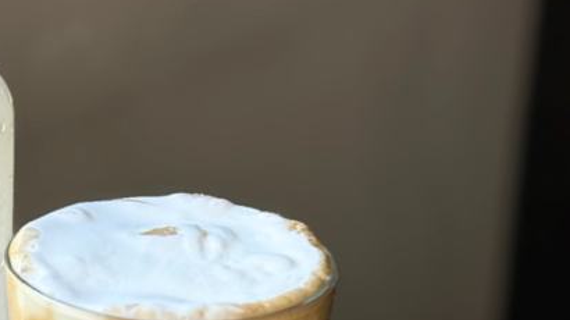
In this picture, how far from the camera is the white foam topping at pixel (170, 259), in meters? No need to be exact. 0.61
